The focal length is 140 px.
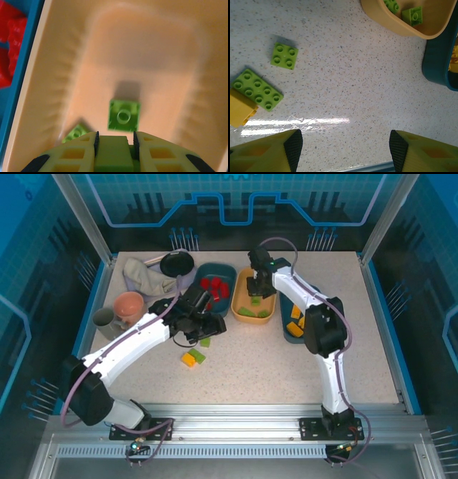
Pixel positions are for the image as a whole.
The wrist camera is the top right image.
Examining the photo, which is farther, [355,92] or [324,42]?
[355,92]

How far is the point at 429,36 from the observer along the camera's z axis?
229mm

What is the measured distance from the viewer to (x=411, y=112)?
35.0 cm

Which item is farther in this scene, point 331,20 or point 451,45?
point 451,45

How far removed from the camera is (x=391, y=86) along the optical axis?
30.5cm

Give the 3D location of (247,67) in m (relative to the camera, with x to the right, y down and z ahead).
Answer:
(-0.137, -0.026, 0.195)

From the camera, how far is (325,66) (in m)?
0.239

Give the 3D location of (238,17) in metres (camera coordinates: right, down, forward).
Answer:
(-0.138, -0.089, 0.180)

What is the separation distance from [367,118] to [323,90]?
0.391ft

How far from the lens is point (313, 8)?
0.698ft

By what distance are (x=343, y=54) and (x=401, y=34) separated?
0.120 meters

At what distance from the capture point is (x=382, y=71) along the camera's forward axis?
0.288 meters

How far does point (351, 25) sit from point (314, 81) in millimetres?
118

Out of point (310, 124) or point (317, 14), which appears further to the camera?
point (310, 124)

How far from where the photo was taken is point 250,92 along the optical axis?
19.3 centimetres

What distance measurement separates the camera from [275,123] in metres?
0.226

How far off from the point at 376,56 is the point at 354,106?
0.108 m
